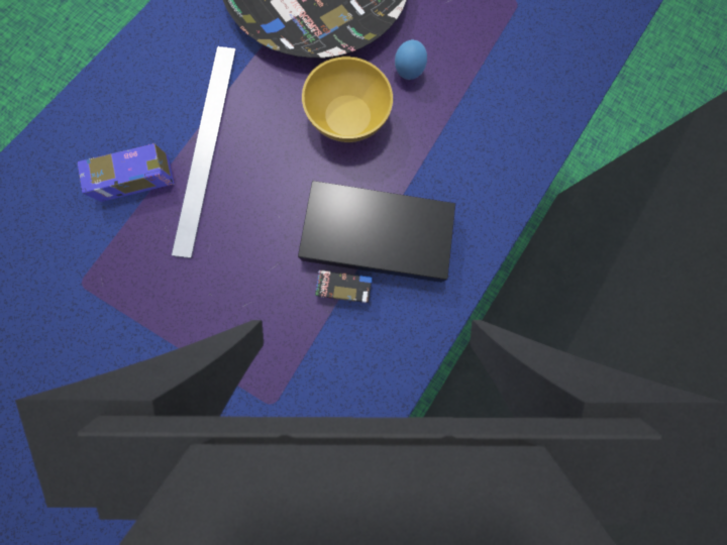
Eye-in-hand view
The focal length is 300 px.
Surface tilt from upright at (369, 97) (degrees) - 49°
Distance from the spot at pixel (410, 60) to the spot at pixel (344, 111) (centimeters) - 10 cm
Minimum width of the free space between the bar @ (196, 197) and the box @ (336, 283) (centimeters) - 16 cm
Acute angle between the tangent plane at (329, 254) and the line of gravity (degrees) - 89°
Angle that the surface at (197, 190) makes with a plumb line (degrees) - 90°
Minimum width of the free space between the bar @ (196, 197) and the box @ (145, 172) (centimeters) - 2 cm
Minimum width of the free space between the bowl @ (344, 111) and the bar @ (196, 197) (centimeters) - 12 cm
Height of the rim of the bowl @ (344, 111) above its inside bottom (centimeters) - 3 cm
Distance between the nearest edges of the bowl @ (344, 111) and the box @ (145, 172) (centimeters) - 18 cm
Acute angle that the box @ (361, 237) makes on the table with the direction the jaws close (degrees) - 8°
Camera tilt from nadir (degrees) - 9°
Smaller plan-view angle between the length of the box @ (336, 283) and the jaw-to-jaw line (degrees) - 7°
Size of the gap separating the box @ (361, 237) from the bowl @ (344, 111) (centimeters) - 5 cm
